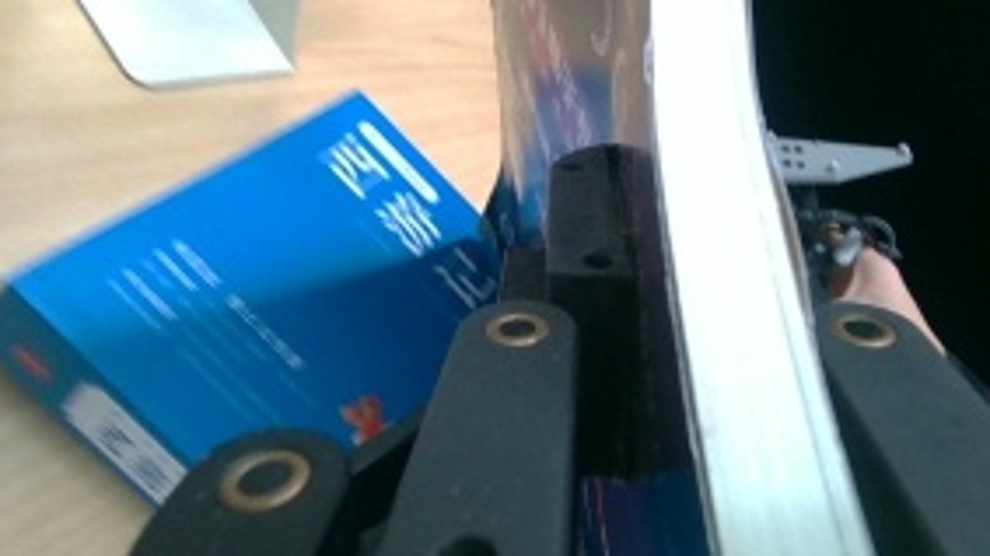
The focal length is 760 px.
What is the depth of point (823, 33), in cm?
118.4
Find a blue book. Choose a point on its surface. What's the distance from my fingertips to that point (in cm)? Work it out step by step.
Where the fingertips would meet: at (633, 217), depth: about 11.4 cm
Blue book: at (253, 309), depth: about 24.6 cm
Forward = object depth - fingertip depth = 24.6 - 11.4 = 13.2 cm
Right of the fingertips: about -11.2 cm
Down from the fingertips: about 3.9 cm
Distance = sqrt(forward^2 + right^2 + down^2) = sqrt(13.2^2 + (-11.2)^2 + 3.9^2) = 17.7 cm
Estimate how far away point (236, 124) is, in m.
0.34
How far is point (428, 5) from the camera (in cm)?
52.4
